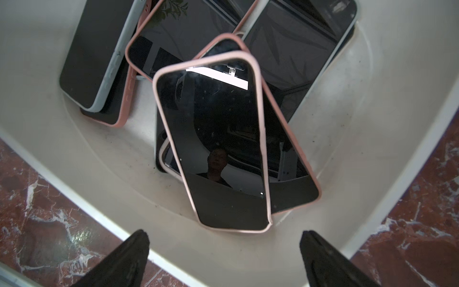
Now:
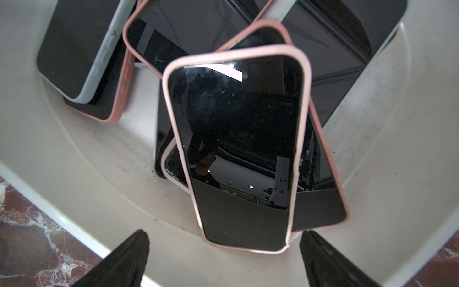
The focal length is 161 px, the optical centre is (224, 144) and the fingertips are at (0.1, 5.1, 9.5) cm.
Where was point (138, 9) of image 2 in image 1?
[138, 31]
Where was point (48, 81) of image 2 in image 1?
[68, 96]
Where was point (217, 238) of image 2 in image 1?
[210, 222]
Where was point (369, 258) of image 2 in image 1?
[335, 226]
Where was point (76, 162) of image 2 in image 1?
[91, 160]
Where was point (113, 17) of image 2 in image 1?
[118, 39]
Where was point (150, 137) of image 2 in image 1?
[151, 138]
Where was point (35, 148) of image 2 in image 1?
[59, 149]
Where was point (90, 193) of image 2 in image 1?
[102, 183]
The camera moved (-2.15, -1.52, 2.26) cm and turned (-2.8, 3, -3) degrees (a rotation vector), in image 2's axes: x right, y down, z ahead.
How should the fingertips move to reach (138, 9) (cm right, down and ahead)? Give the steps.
Match in image 1: (138, 31)
Lens distortion: small
With the camera's turn undone = (138, 31) rotated by (2.8, -3, 3) degrees = (130, 10)
Parallax in x = 130 - 138 = -8 px, too small to triangulate
Depth by eye ≈ 12.4 cm
Right of the camera ≈ -6.6 cm
Down from the camera ≈ -9.7 cm
Offset = (right, down, depth) - fingertips = (-6.6, -9.7, 12.4) - (0.1, 5.1, 9.5) = (-6.7, -14.8, 2.9) cm
Would the fingertips close on that exact spot? no
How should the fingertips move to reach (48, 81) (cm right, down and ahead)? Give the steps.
Match in image 1: (68, 96)
Lens distortion: small
With the camera's turn undone = (68, 96) rotated by (2.8, -3, 3) degrees = (51, 75)
Parallax in y = 75 - 81 = -6 px, too small to triangulate
Depth by eye ≈ 15.6 cm
Right of the camera ≈ -17.1 cm
Down from the camera ≈ -5.7 cm
Offset = (right, down, depth) - fingertips = (-17.1, -5.7, 15.6) - (0.1, 5.1, 9.5) = (-17.2, -10.8, 6.1) cm
Would the fingertips close on that exact spot? no
